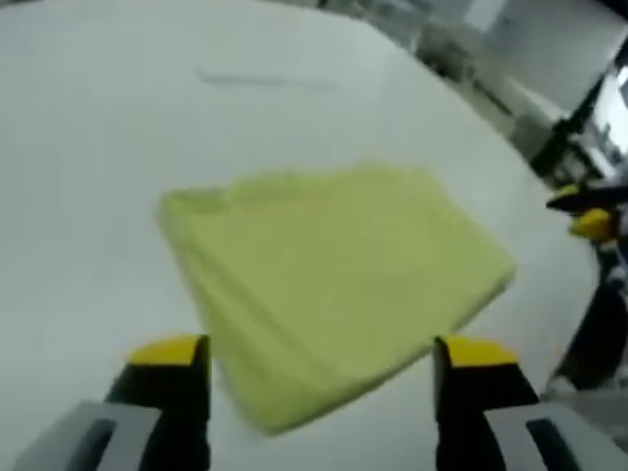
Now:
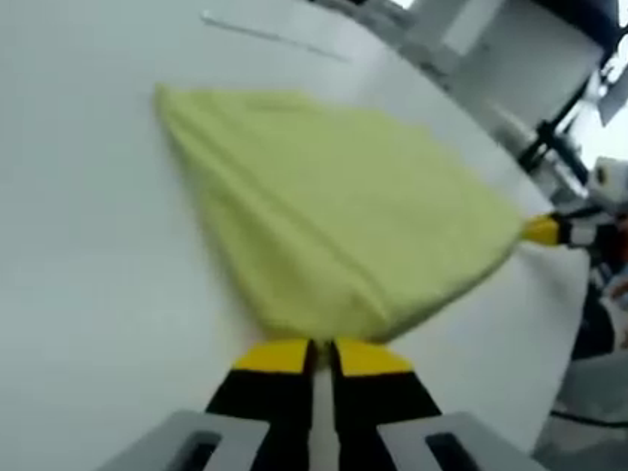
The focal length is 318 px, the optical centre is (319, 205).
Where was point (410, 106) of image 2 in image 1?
[416, 134]
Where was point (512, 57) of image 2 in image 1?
[535, 32]
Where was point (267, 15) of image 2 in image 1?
[270, 47]
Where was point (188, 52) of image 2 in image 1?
[189, 134]
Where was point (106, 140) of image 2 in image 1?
[130, 263]
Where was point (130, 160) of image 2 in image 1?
[152, 280]
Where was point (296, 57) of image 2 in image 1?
[296, 105]
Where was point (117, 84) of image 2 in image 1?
[128, 195]
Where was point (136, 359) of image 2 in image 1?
hidden
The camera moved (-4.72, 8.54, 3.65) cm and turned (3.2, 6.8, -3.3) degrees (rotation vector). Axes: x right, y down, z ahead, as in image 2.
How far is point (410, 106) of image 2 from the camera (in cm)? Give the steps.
In image 1: (416, 134)
Lens distortion: too large to triangulate
Estimated depth ~ 51.7 cm
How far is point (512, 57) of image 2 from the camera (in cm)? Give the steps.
In image 1: (535, 32)
Lens distortion: too large to triangulate
Estimated depth ~ 386.8 cm
